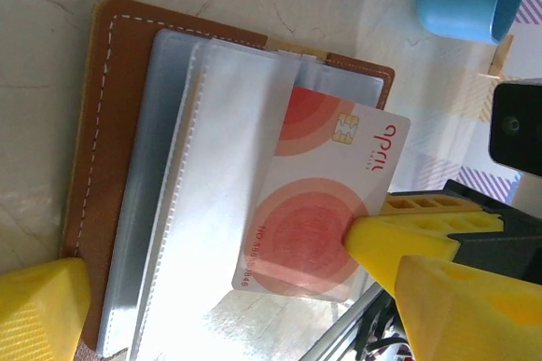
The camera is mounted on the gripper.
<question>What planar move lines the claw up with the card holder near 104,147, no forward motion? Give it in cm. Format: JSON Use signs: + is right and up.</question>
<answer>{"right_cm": -3.1, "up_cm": 3.3}</answer>
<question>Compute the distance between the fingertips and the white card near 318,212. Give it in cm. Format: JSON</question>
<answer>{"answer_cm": 6.2}</answer>
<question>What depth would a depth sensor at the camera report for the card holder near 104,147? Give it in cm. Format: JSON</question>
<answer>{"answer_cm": 8.4}</answer>
